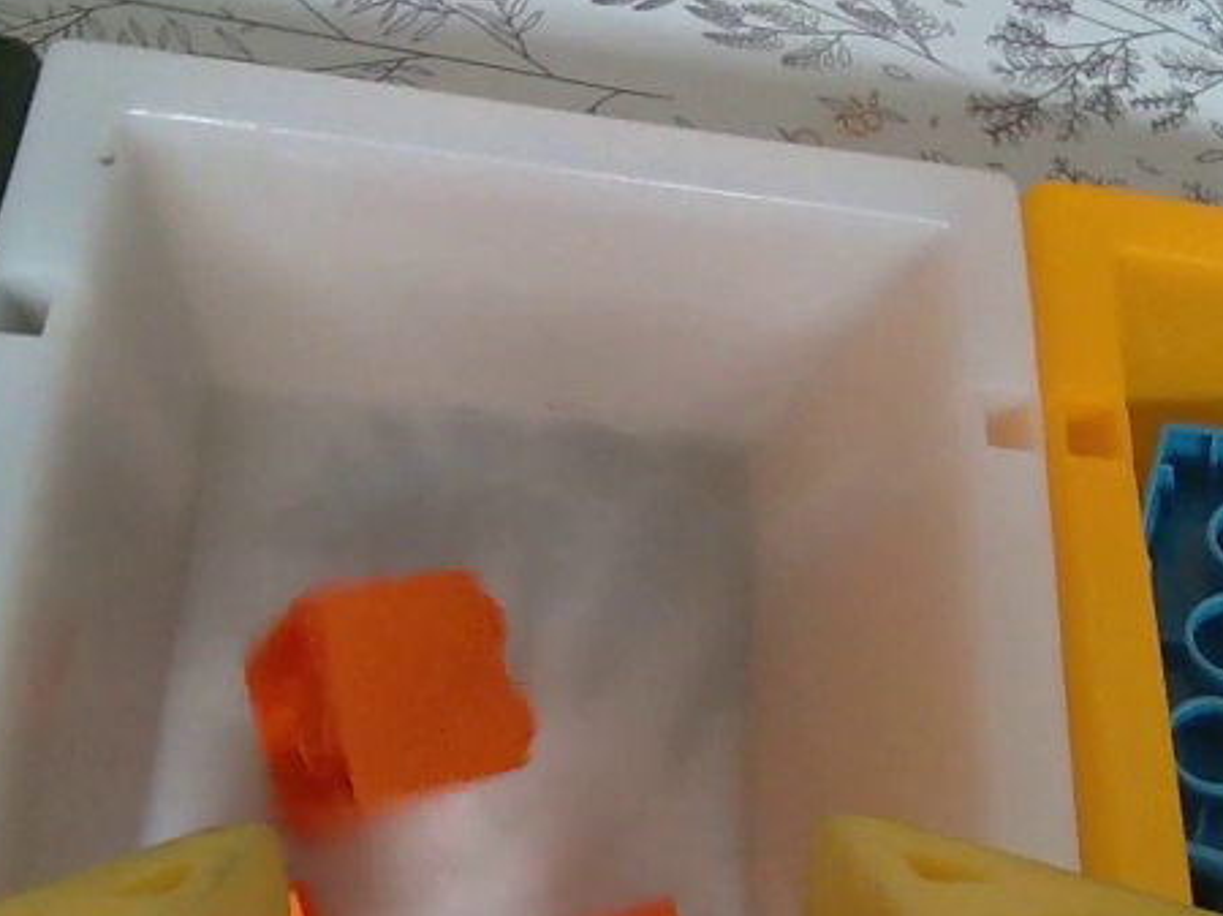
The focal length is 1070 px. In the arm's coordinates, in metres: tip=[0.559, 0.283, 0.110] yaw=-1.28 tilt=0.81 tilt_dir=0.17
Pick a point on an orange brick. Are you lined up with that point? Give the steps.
Orange brick: pixel (384, 699)
Where the gripper would land if lowered straight down: (476, 873)
Error right in the picture ~ -0.016 m
Error up in the picture ~ 0.021 m
Picture right, in the arm's axes = (cos(yaw), sin(yaw)) = (cos(-1.28), sin(-1.28)) = (0.287, -0.958)
Picture up, in the arm's axes = (-sin(yaw), cos(yaw)) = (0.958, 0.287)
Move = error right * picture right + error up * picture up = -0.016 * (0.287, -0.958) + 0.021 * (0.958, 0.287) = (0.016, 0.021) m
New position = tip + move = (0.559, 0.283) + (0.016, 0.021) = (0.575, 0.304) m
Length of the move = sqrt(0.016**2 + 0.021**2) = 0.026 m
Lined up (within 0.02 m)? 0.026 >= 0.02, so no
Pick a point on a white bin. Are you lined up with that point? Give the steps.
White bin: pixel (694, 387)
Where the gripper would land if lowered straight down: (476, 873)
Error right in the picture ~ 0.034 m
Error up in the picture ~ 0.075 m
Picture right, in the arm's axes = (cos(yaw), sin(yaw)) = (cos(-1.28), sin(-1.28)) = (0.287, -0.958)
Picture up, in the arm's axes = (-sin(yaw), cos(yaw)) = (0.958, 0.287)
Move = error right * picture right + error up * picture up = 0.034 * (0.287, -0.958) + 0.075 * (0.958, 0.287) = (0.082, -0.011) m
New position = tip + move = (0.559, 0.283) + (0.082, -0.011) = (0.641, 0.272) m
Length of the move = sqrt(0.082**2 + (-0.011)**2) = 0.083 m
Lined up (within 0.02 m)? 0.083 >= 0.02, so no
